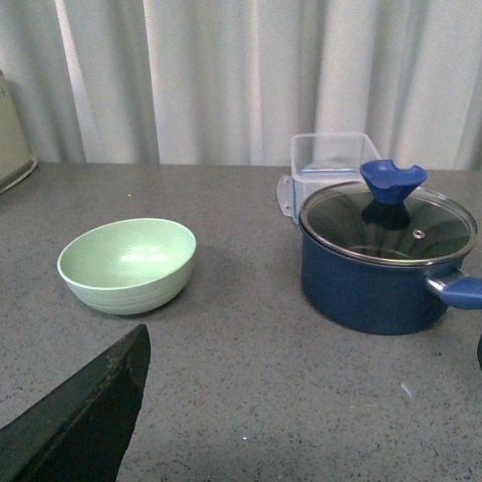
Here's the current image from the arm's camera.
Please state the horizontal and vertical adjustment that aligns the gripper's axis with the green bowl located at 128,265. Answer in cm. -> Left: 17.3 cm, then down: 17.5 cm
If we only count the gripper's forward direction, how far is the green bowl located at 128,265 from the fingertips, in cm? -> 30.2 cm
